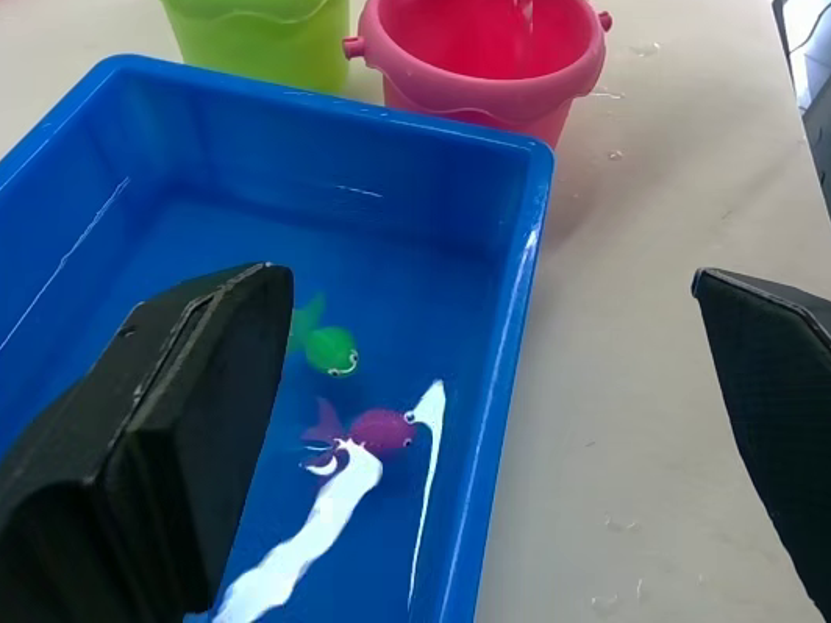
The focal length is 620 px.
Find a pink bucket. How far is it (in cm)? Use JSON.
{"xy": [442, 30], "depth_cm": 31.7}
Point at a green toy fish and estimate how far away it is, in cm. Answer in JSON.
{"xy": [328, 345], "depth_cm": 23.4}
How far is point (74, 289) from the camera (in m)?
0.238
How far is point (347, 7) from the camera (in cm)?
31.3
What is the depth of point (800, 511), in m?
0.070
